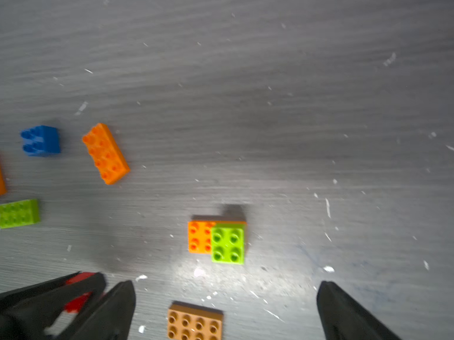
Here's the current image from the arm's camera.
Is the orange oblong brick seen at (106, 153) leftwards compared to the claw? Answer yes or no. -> yes
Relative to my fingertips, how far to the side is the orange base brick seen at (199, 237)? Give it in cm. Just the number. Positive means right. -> -3.7
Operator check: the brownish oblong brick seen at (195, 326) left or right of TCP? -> left
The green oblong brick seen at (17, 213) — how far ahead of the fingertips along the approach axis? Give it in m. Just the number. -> 0.160
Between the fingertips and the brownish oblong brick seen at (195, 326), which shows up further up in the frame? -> the fingertips
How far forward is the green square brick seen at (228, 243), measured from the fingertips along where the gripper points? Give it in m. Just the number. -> 0.078
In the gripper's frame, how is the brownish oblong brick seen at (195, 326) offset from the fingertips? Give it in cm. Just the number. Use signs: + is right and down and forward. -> [-4.1, 14.4, 6.3]
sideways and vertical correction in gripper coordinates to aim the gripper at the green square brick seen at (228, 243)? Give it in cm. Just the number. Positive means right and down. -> [-0.5, 4.7]
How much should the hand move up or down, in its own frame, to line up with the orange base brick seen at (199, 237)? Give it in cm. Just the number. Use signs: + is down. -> 6.1
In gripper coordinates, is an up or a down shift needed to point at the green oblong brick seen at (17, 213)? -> down
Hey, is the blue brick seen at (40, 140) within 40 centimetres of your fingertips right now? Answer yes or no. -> yes
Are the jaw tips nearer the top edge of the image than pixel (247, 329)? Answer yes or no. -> yes
